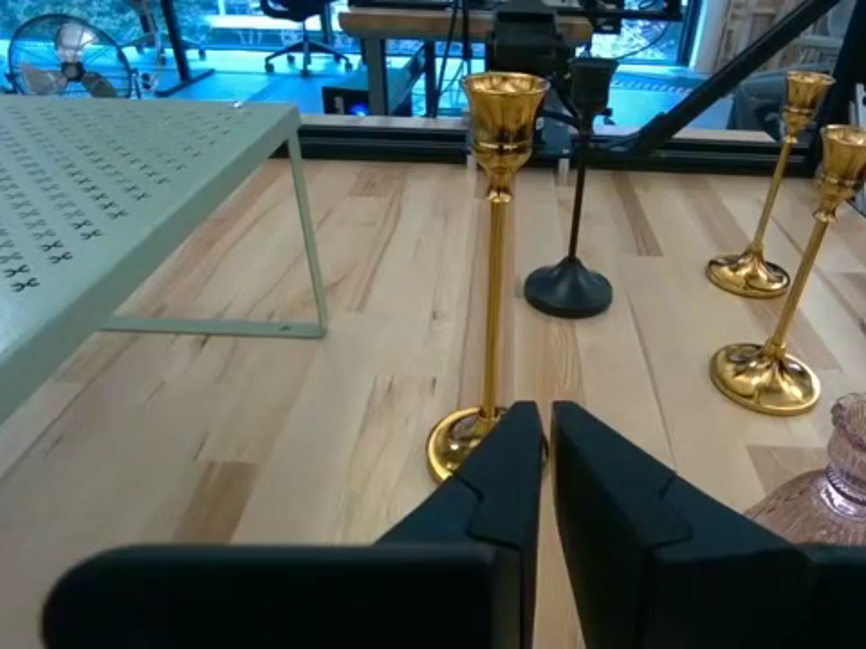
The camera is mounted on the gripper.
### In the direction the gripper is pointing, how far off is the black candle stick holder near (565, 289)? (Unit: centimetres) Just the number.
33.8

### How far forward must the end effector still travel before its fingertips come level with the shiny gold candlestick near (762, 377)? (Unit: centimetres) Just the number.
24.3

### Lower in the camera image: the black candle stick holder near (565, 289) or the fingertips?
the fingertips

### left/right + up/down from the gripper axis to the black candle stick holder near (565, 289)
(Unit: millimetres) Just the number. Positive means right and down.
[43, 68]

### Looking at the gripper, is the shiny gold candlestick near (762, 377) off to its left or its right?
right

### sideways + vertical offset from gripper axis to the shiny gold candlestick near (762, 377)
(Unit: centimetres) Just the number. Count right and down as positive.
[16.0, 9.9]

